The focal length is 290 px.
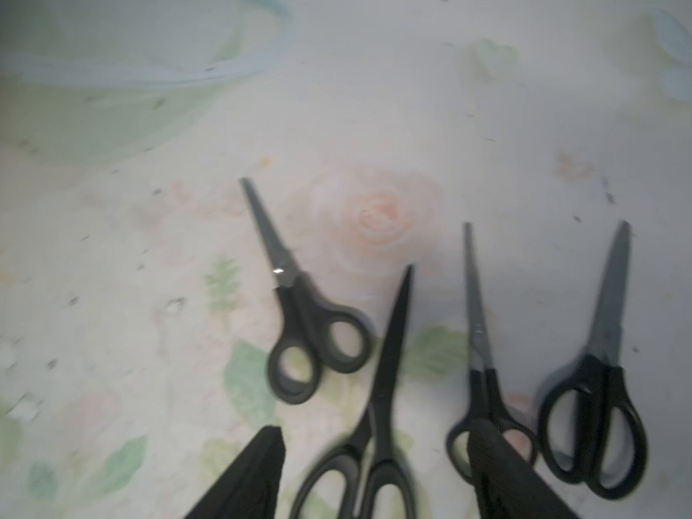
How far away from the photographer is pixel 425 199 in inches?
8.16

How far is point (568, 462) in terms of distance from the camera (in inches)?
6.77

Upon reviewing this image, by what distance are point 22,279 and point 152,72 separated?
0.509 feet

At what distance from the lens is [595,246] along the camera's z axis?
200 millimetres

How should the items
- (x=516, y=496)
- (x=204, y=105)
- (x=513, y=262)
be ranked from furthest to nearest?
(x=204, y=105) > (x=513, y=262) > (x=516, y=496)

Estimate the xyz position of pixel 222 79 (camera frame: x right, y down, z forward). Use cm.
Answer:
(-9.0, -12.4, 22.7)

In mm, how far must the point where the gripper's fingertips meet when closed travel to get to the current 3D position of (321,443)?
100

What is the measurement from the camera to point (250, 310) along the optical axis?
192 mm

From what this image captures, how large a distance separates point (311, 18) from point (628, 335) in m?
0.324

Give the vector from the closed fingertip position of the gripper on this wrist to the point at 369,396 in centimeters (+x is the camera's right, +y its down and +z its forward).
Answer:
(0.8, 2.7, 8.6)

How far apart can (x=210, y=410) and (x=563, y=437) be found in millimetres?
222

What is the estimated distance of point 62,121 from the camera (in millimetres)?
218

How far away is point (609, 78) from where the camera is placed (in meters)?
0.230

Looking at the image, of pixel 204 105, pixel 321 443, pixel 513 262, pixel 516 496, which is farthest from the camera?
pixel 204 105

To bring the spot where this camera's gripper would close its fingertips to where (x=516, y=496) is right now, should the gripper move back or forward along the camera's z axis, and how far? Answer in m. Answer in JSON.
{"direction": "back", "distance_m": 0.033}

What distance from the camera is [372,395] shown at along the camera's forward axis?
0.178 meters

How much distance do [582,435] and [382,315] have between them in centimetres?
14.1

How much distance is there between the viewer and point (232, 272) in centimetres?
19.7

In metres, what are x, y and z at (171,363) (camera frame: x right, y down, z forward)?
(-0.106, 0.060, 0.186)

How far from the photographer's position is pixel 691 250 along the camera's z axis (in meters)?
0.200

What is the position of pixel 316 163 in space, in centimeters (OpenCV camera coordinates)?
(-2.0, -6.4, 21.3)

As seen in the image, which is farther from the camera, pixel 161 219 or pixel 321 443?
pixel 161 219

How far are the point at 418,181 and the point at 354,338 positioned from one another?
4.48 inches

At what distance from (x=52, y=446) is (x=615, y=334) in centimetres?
35.7

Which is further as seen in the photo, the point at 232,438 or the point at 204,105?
the point at 204,105

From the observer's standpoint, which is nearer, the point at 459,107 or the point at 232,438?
the point at 232,438

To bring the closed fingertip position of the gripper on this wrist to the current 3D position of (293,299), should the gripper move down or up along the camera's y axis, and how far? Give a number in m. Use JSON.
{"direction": "up", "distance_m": 0.029}
